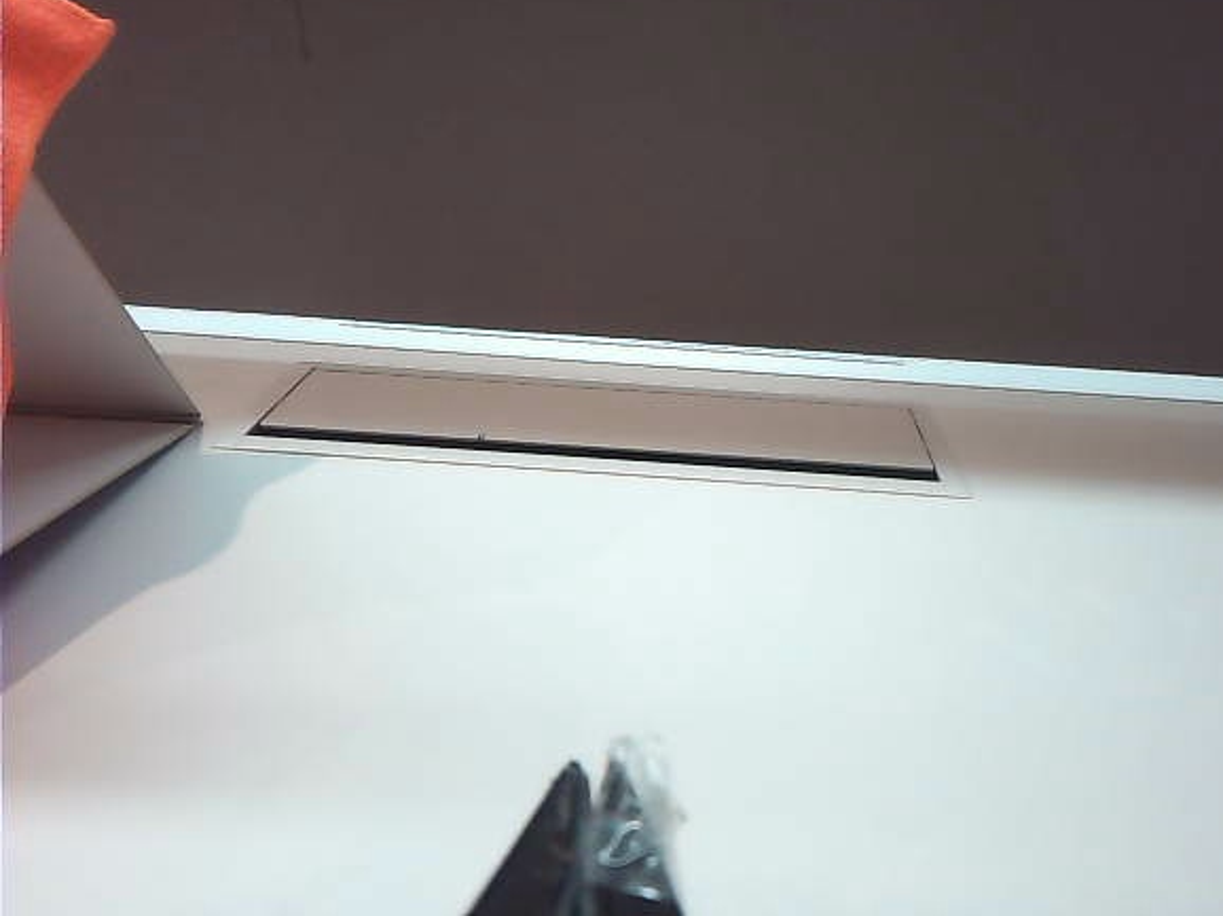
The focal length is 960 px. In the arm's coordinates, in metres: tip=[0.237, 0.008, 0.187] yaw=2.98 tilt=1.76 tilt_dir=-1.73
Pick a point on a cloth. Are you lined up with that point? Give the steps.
Cloth: at (43, 49)
Where the gripper would land if lowered vertically: below the image
Gap right in the image ≈ -0.218 m
Gap up in the image ≈ 0.268 m
Image right, in the arm's axes = (cos(yaw), sin(yaw)) = (cos(2.98), sin(2.98)) = (-0.987, 0.161)
Image up, in the arm's axes = (-sin(yaw), cos(yaw)) = (-0.161, -0.987)
Move = gap right × image right + gap up × image up = -0.218 × (-0.987, 0.161) + 0.268 × (-0.161, -0.987) = (0.172, -0.300) m
Target = tip + move = (0.237, 0.008) + (0.172, -0.300) = (0.409, -0.292) m
Length of the move = √(0.172² + (-0.300)²) = 0.346 m
Lined up (within 0.02 m)? 0.346 ≥ 0.02, so no
